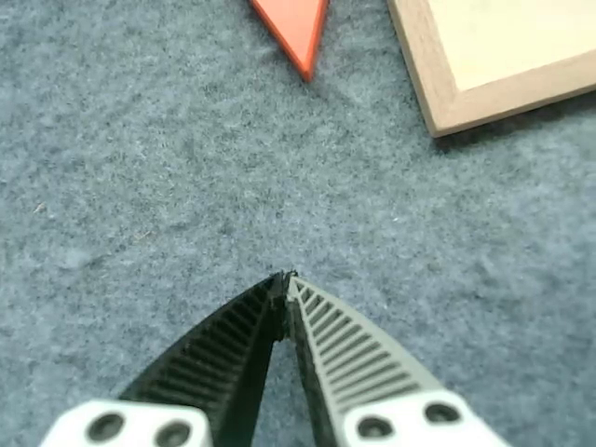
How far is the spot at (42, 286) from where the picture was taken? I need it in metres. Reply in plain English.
Along the camera's viewing axis, the spot at (42, 286) is 0.146 m out.
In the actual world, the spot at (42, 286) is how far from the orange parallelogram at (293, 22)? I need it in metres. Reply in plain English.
From the spot at (42, 286) to the orange parallelogram at (293, 22) it is 0.122 m.
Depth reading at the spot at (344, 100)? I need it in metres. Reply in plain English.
The distance from the camera to the spot at (344, 100) is 0.136 m.
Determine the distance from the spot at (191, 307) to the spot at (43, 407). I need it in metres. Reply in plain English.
Going straight from the spot at (191, 307) to the spot at (43, 407) covers 0.062 m.
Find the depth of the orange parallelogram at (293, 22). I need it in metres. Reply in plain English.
Measured from the camera, the orange parallelogram at (293, 22) is 0.132 m away.
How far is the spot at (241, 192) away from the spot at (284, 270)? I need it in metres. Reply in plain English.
The 3D distance between the spot at (241, 192) and the spot at (284, 270) comes to 0.029 m.
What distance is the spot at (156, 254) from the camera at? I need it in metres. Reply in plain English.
The camera sees the spot at (156, 254) at a depth of 0.140 m.
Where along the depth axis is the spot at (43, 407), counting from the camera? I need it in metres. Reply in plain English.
The spot at (43, 407) sits 0.142 m from the camera.
